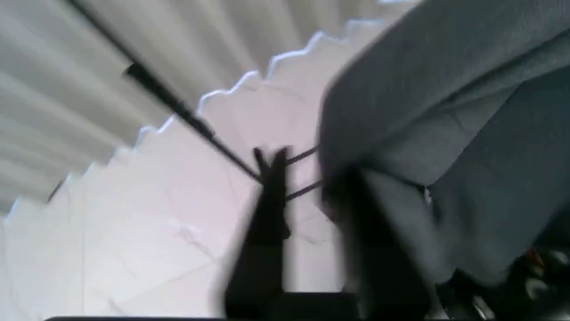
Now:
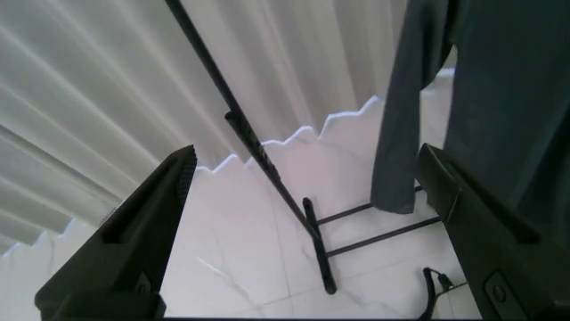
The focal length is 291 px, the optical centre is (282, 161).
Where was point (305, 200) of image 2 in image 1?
[255, 149]
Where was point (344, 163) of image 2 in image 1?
[292, 107]
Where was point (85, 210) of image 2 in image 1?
[27, 190]
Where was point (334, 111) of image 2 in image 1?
[278, 53]
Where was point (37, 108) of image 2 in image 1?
out of view
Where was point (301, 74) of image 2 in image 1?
[234, 13]
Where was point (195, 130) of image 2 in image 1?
[128, 89]
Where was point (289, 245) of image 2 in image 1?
[244, 197]
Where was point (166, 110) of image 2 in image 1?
[87, 69]
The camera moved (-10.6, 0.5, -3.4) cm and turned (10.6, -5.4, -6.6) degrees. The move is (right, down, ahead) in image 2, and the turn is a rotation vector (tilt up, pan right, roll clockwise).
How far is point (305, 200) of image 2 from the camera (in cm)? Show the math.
In image 1: (255, 149)
Lens distortion: small
Corrected for the turn = (255, 149) rotated by (-10.6, 5.4, 6.6) degrees = (281, 202)
Parallax in x = 281 - 305 = -24 px
Pixels from centre = 281 - 282 = -1 px
Depth = (focal length × move right - pixels from centre × move ahead) / parallax = (291 × (-10.6) - (-1) × (-3.4)) / (-24) = (-3084.6 - 3.4) / (-24) = -3088 / (-24) = 128.7 cm
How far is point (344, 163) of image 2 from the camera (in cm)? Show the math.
In image 1: (292, 107)
Lens distortion: small
Corrected for the turn = (292, 107) rotated by (-10.6, 5.4, 6.6) degrees = (322, 164)
Parallax in x = 322 - 344 = -22 px
Pixels from centre = 322 - 282 = 40 px
Depth = (focal length × move right - pixels from centre × move ahead) / parallax = (291 × (-10.6) - 40 × (-3.4)) / (-22) = (-3084.6 - (-136)) / (-22) = -2948.6 / (-22) = 134.0 cm
